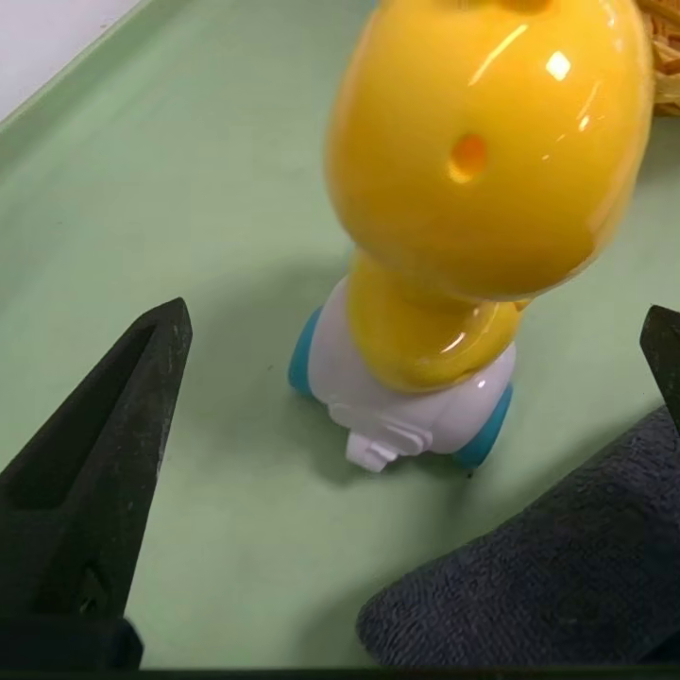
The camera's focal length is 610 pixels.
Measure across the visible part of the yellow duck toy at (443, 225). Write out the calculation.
Actual size ≈ 3.9 cm
Opposite edges: (335, 208), (598, 251)
Apparent size = √((598 − 335)² + (251 − 208)²) = 266 px
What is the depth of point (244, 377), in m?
0.177
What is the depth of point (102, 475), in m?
0.079
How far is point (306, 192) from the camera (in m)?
0.200
